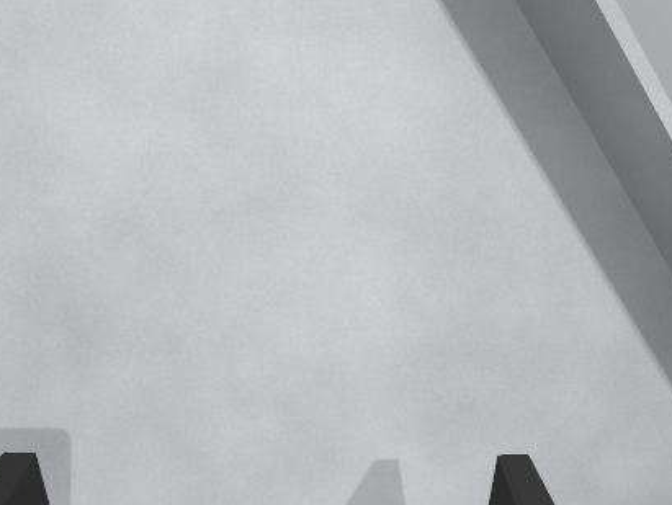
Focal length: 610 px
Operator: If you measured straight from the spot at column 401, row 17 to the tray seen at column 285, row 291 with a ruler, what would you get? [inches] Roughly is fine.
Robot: About 3 inches
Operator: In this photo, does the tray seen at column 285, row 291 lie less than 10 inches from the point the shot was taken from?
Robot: Yes
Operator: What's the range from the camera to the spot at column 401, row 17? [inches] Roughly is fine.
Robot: About 6 inches
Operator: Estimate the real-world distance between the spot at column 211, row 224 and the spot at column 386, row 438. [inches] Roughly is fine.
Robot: About 3 inches
